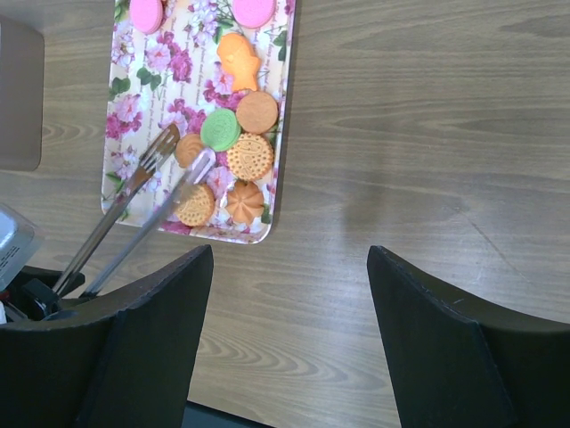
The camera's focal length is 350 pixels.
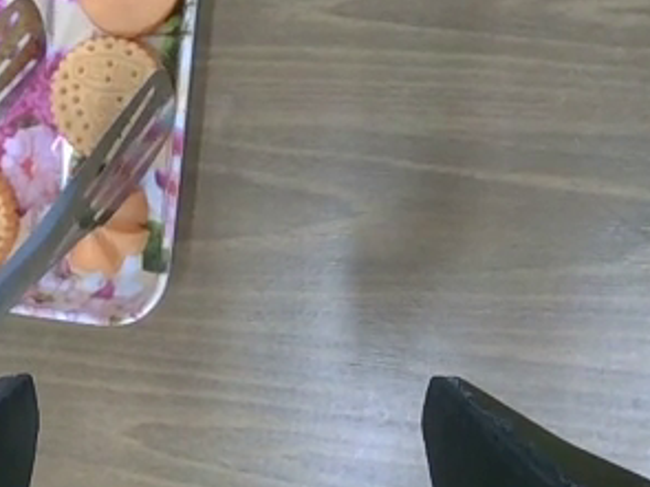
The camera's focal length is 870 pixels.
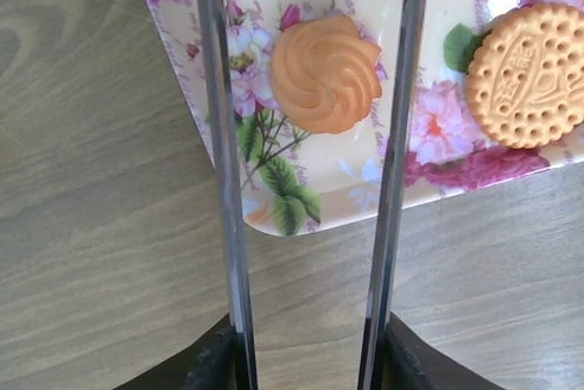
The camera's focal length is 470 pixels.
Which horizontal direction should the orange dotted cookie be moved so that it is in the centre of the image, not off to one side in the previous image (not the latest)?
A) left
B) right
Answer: B) right
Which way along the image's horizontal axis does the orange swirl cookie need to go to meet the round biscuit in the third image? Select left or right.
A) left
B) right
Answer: B) right
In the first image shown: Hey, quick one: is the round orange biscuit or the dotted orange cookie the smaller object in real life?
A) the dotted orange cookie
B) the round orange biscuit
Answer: B) the round orange biscuit
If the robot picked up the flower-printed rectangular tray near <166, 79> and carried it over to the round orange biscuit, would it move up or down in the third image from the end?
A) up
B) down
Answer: B) down
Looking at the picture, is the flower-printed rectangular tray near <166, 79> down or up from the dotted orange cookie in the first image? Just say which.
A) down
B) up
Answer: B) up
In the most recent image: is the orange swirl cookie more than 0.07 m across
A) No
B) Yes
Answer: A) No
